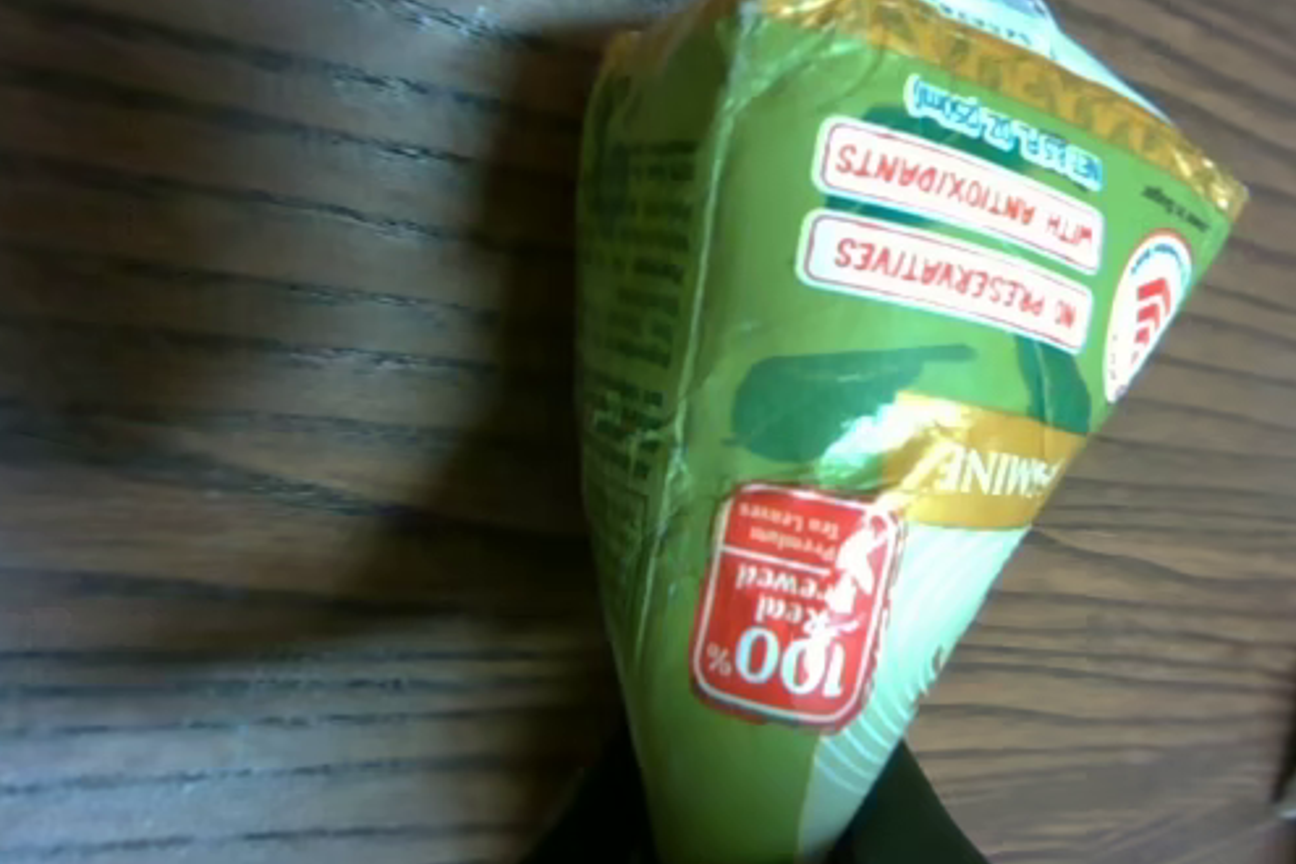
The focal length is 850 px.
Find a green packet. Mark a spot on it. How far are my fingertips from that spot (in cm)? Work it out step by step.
Where the fingertips would meet: at (742, 709), depth ≈ 9.5 cm
Green packet: at (904, 218), depth ≈ 6.0 cm
Forward = object depth − fingertip depth = 6.0 − 9.5 = -3.5 cm
Right of the fingertips ≈ 1.2 cm
Down from the fingertips ≈ -4.8 cm
Total distance = √(forward² + right² + down²) = √((-3.5)² + 1.2² + (-4.8)²) = 6.1 cm
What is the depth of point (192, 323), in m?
0.08
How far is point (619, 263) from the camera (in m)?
0.07
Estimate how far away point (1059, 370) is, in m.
0.07
